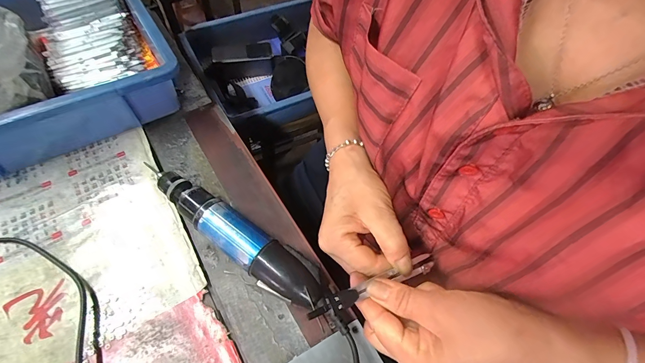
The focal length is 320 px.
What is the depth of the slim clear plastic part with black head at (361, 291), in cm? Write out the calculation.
Edge pixels: (307, 316), (434, 259)
Real size parallel to the image plane ≈ 11.1 cm
Apparent size = √((434 − 307)² + (316 − 259)²) = 139 px
Distance from the camera = focal length × real size / apparent size = 320 × 11.1 / 139 = 25.6 cm
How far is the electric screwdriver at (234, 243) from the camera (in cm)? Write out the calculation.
Edge pixels: (144, 163), (322, 297)
Real size parallel to the image plane ≈ 22.2 cm
Apparent size = √((322 − 144)² + (297 − 163)²) = 223 px
Distance from the camera = focal length × real size / apparent size = 320 × 22.2 / 223 = 31.9 cm
